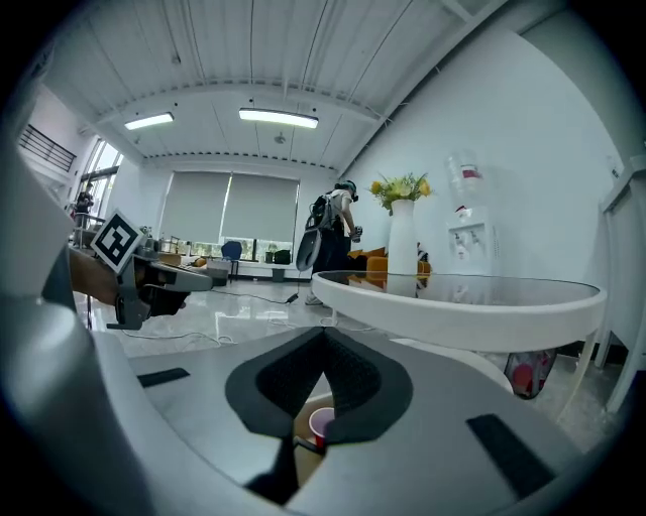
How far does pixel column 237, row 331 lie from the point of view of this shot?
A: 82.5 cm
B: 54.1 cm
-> A
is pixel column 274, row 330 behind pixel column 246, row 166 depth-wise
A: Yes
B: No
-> B
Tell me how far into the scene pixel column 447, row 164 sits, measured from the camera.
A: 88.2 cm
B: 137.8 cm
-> A
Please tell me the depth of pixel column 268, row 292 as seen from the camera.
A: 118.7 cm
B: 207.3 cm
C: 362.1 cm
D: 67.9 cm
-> B
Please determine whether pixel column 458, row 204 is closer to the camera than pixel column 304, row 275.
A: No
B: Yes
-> B
